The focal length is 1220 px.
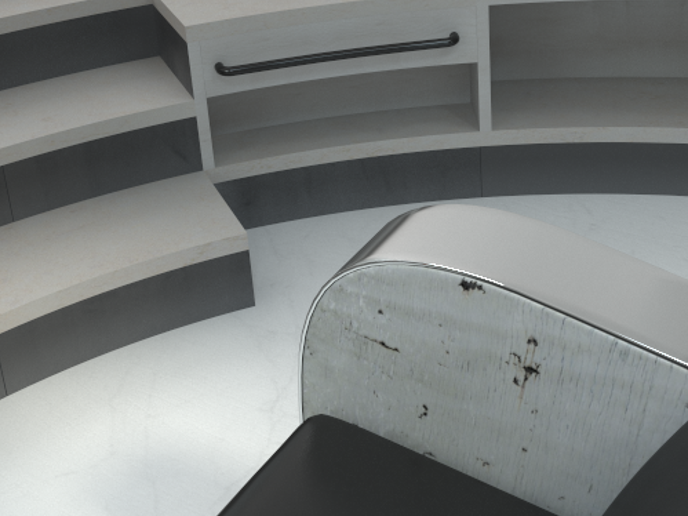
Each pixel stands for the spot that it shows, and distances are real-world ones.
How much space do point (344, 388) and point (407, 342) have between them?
0.41ft

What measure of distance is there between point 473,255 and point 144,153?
1493 millimetres

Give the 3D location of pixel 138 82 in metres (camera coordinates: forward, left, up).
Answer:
(2.84, 0.48, 0.41)

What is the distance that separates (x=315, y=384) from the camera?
1.52 metres

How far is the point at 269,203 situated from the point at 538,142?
0.65 meters

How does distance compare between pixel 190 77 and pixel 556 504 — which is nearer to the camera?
pixel 556 504

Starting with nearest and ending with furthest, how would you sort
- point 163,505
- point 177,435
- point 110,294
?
1. point 163,505
2. point 177,435
3. point 110,294

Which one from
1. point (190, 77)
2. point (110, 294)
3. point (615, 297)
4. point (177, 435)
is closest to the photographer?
point (615, 297)

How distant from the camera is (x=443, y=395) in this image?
1430 mm

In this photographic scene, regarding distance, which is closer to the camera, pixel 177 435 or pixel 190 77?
pixel 177 435

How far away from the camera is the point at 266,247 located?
281 centimetres

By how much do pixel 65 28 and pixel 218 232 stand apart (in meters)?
0.73

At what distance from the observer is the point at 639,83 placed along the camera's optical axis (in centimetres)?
307

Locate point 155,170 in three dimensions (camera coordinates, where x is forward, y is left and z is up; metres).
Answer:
(2.74, 0.43, 0.20)

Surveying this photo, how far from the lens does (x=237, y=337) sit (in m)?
2.48

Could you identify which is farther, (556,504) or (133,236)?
(133,236)

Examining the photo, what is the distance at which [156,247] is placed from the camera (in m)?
2.47

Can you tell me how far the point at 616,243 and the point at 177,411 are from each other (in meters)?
1.06

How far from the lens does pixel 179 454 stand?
2166 mm

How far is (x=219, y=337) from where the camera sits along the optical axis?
2.49 meters

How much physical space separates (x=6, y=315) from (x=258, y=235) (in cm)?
73

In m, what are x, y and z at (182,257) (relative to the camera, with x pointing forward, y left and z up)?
(2.46, 0.33, 0.00)

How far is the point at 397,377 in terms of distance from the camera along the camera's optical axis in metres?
1.45
